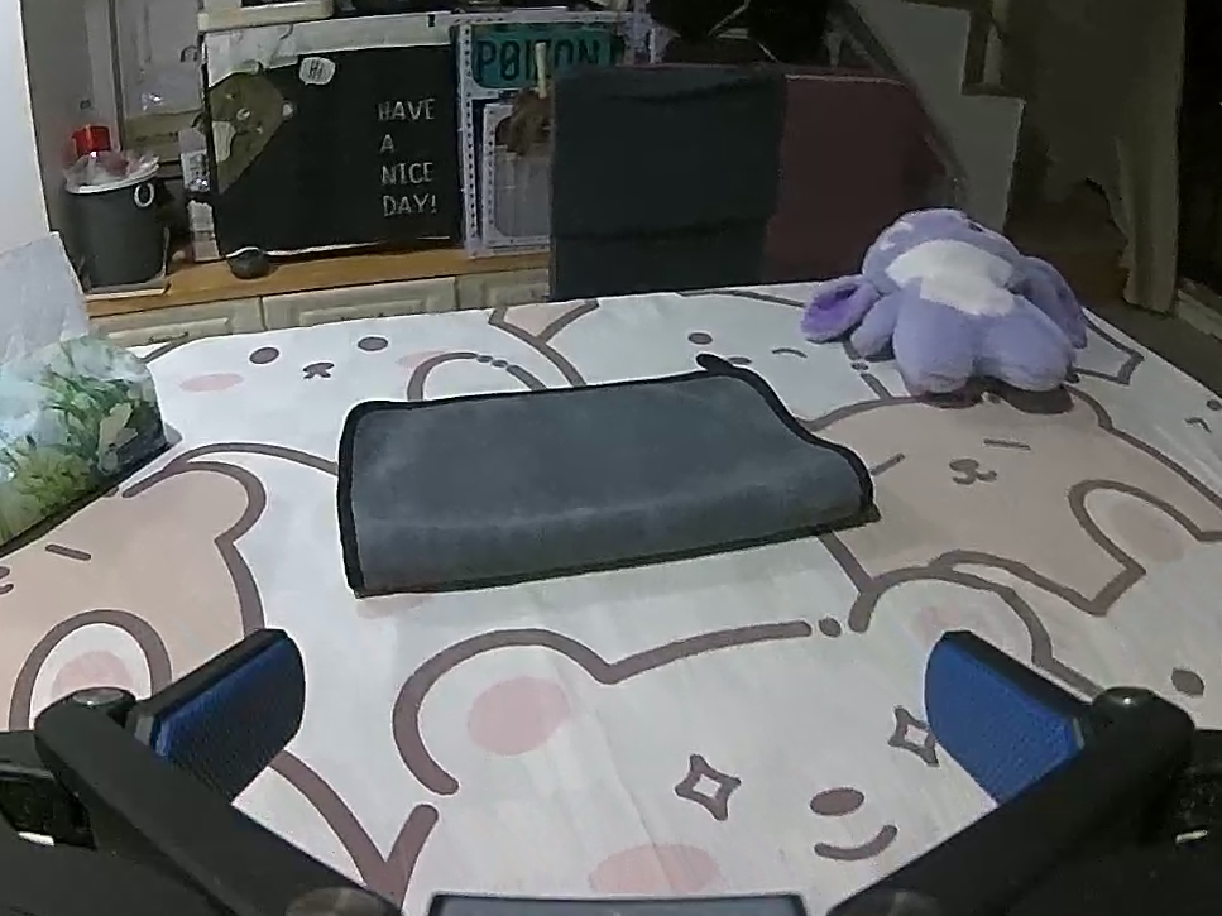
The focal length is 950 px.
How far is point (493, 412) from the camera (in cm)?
62.8
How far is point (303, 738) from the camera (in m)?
0.392
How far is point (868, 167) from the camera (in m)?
2.187
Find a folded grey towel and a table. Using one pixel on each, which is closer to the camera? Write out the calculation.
Folded grey towel: at (593, 478), depth ≈ 55.5 cm
Table: at (617, 709), depth ≈ 41.9 cm
Depths: 41.9 < 55.5
Answer: table
